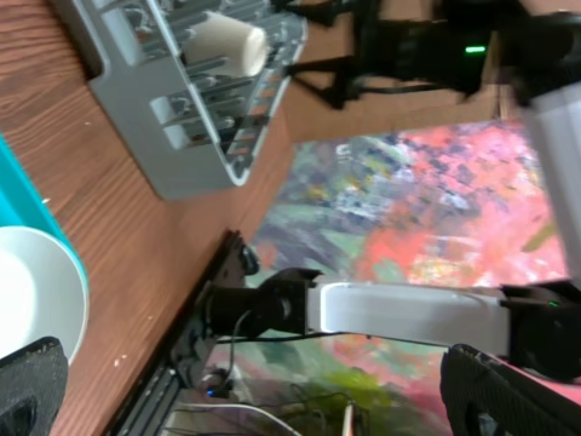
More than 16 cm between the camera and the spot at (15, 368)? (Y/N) N
